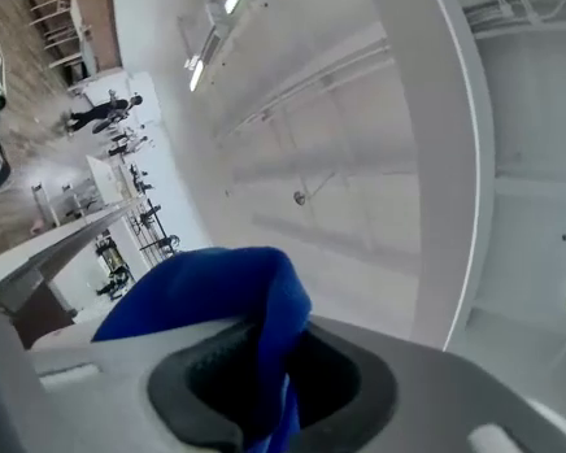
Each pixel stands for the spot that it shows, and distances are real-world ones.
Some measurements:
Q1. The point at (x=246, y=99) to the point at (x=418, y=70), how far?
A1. ~402.8 cm

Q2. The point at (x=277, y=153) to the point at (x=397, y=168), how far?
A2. ~233.3 cm

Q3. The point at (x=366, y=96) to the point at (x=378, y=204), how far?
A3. ~139.4 cm

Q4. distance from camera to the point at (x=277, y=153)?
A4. It's roughly 370.6 cm from the lens.

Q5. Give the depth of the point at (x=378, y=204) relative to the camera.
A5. Roughly 254.0 cm from the viewpoint.

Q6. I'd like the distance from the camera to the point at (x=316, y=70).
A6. About 212.5 cm from the camera.

